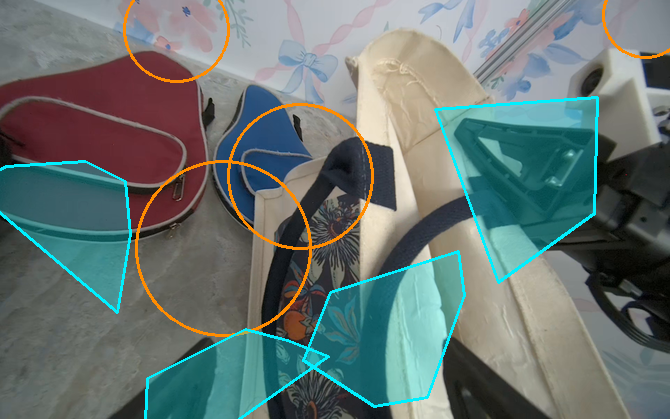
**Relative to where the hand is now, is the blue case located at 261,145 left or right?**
left

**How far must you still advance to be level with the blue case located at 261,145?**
31.4 cm

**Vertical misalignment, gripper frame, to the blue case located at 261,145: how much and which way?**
up 1.1 cm

